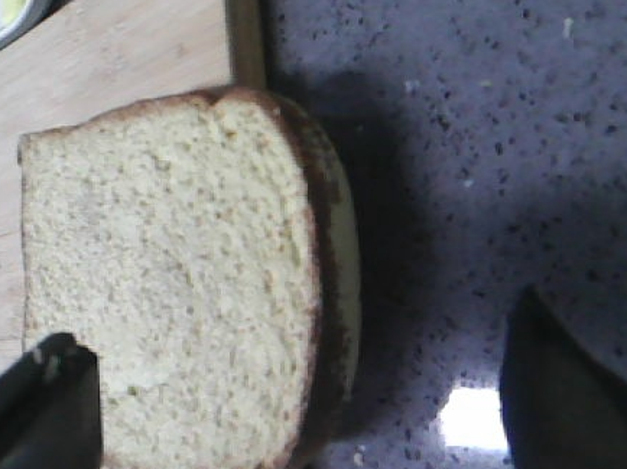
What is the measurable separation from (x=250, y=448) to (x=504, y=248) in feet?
0.257

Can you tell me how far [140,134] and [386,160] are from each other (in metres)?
0.074

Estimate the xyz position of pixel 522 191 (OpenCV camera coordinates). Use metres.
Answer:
(0.049, -0.010, 0.169)

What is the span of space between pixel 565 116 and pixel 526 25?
0.024 metres

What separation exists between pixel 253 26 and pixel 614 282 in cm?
12.9

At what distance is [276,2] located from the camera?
0.223 metres

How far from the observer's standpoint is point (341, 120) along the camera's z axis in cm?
20.5

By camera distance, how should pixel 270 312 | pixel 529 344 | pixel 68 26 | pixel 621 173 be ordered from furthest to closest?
pixel 68 26 → pixel 270 312 → pixel 621 173 → pixel 529 344

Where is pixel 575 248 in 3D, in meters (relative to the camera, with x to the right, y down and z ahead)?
(0.058, 0.003, 0.161)

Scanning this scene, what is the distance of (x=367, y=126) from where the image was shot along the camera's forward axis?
19.9 centimetres

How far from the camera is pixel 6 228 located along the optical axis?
30.8 centimetres

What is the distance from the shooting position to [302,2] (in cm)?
21.5

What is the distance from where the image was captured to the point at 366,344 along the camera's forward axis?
0.199 m

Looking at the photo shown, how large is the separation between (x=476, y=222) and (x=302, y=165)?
0.148 ft

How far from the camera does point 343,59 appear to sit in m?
0.205

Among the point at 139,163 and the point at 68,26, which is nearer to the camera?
the point at 139,163

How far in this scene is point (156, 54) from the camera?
236 mm

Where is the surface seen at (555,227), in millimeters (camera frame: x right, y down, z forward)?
(54, -2, 164)

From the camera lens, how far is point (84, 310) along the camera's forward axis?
0.760 ft

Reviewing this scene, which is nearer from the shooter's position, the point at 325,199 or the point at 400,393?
the point at 325,199

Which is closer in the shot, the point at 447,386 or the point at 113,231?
the point at 447,386

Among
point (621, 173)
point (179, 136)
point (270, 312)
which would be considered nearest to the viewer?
point (621, 173)
